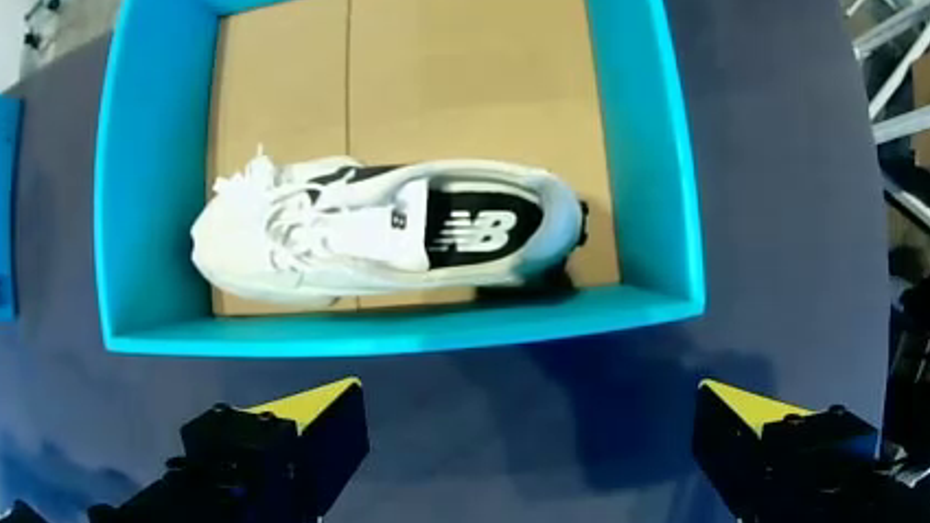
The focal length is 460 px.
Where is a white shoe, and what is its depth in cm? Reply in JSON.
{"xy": [381, 233], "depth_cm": 25.1}
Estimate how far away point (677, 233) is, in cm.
24.4
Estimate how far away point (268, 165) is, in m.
0.265
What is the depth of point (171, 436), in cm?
31.9
